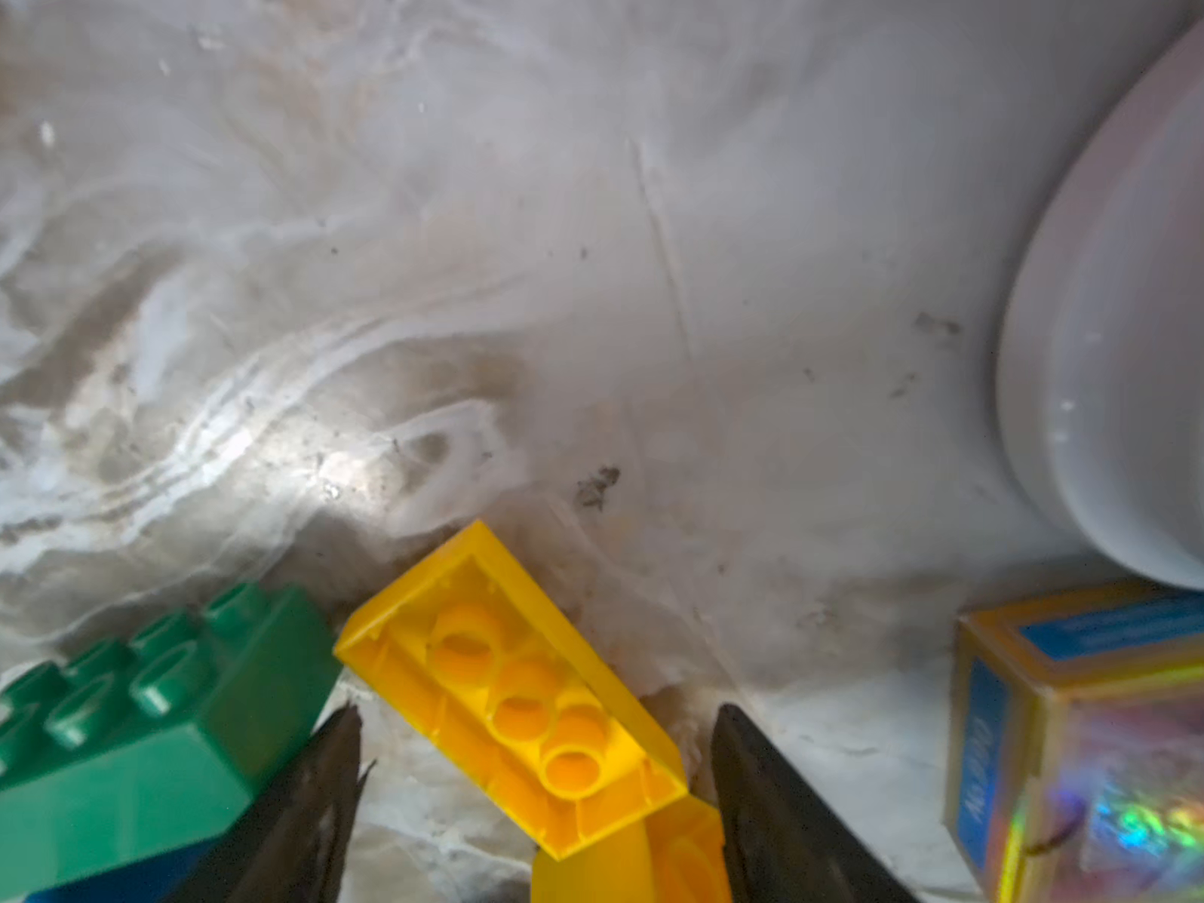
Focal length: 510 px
**Question:** Which horizontal direction does the upturned yellow lego seen at (513, 686) take toward the iridescent card box seen at (1116, 750) in this image, right or left?
**Answer:** right

**Question:** Does the upturned yellow lego seen at (513, 686) come in narrower than 7.4 centimeters? (Y/N)
**Answer:** Y

**Question:** Going by the image alone, is the iridescent card box seen at (1116, 750) on the right or the left of the green lego seen at (123, 734)?
**Answer:** right

